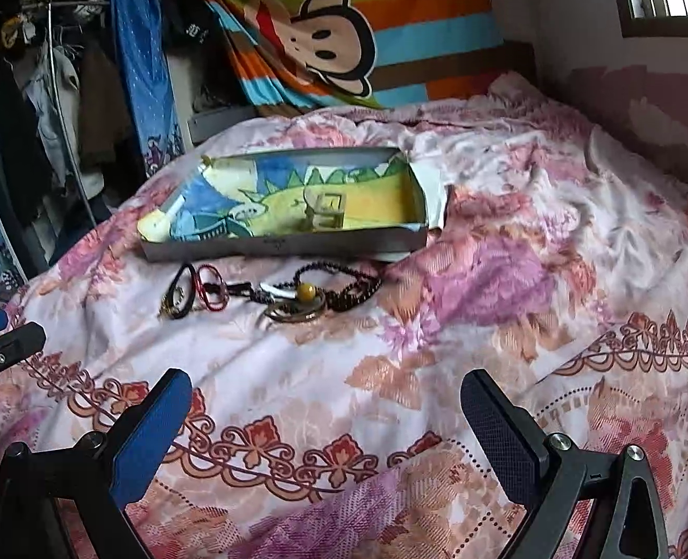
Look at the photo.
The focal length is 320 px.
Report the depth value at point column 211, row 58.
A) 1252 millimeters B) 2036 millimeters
A) 1252 millimeters
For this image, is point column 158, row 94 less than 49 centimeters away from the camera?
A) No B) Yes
A) No
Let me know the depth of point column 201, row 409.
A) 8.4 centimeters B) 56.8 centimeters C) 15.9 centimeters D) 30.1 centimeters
C) 15.9 centimeters
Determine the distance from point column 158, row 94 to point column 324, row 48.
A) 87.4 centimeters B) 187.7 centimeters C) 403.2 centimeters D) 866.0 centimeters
A) 87.4 centimeters
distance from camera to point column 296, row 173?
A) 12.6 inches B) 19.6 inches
B) 19.6 inches
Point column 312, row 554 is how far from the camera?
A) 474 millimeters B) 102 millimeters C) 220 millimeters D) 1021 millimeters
B) 102 millimeters
